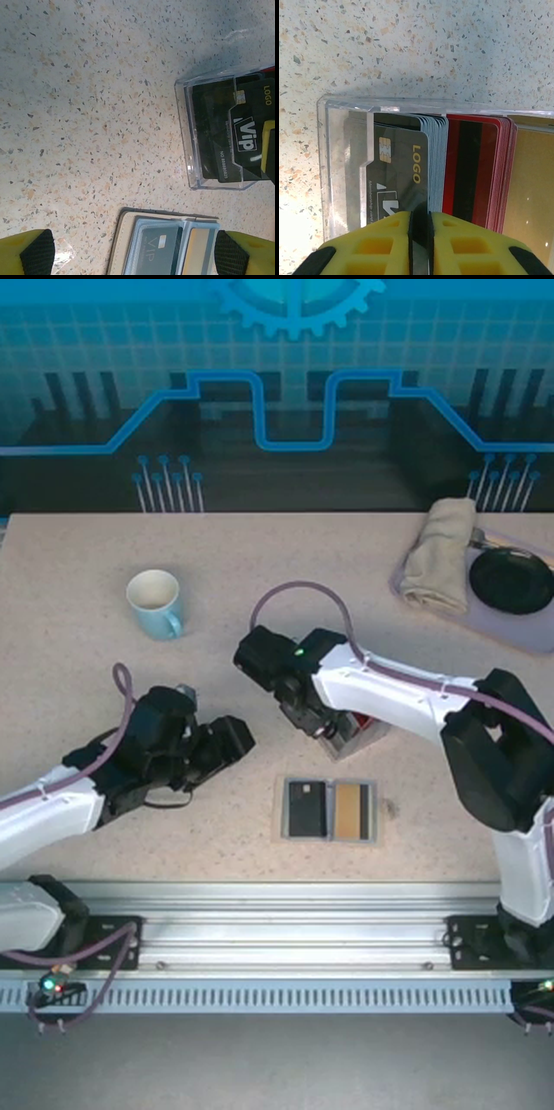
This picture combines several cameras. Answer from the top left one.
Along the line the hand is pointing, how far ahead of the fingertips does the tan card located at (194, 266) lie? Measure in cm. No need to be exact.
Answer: 10 cm.
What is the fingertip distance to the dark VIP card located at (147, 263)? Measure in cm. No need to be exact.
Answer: Estimated at 12 cm.
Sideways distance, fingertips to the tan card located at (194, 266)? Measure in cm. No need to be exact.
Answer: Something like 6 cm to the right.
